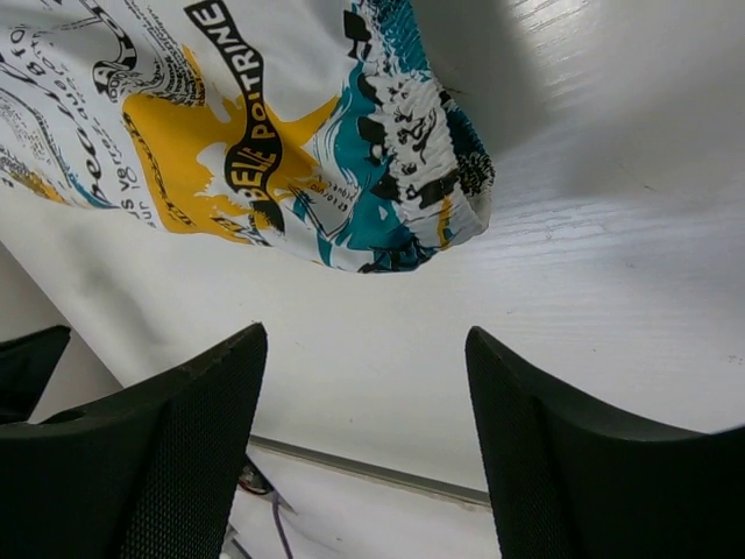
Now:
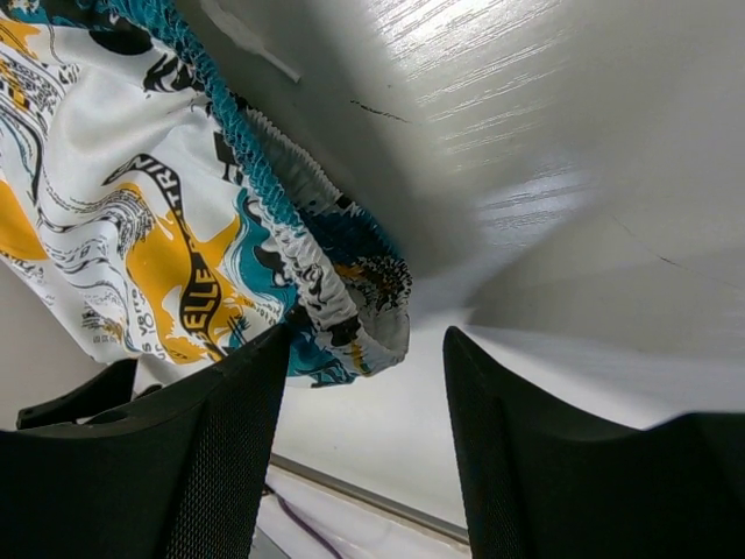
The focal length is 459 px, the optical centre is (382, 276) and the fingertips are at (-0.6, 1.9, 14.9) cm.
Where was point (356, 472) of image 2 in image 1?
[371, 446]
